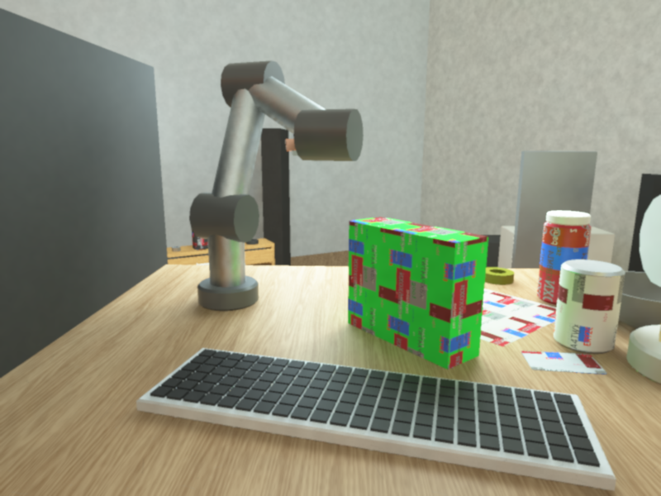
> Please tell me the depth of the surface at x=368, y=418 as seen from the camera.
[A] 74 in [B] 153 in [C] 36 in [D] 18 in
D
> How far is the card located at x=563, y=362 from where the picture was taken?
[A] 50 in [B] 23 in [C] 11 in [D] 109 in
B
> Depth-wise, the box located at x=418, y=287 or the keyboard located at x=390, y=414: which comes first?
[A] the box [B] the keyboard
B
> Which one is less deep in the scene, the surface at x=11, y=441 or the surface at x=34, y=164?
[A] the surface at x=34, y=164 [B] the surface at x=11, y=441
B
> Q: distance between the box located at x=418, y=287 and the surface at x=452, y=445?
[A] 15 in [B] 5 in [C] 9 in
C
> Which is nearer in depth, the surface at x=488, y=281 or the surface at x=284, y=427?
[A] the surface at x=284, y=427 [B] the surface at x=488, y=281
A
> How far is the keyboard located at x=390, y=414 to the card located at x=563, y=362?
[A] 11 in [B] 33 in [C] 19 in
A
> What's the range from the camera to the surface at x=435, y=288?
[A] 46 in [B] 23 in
B
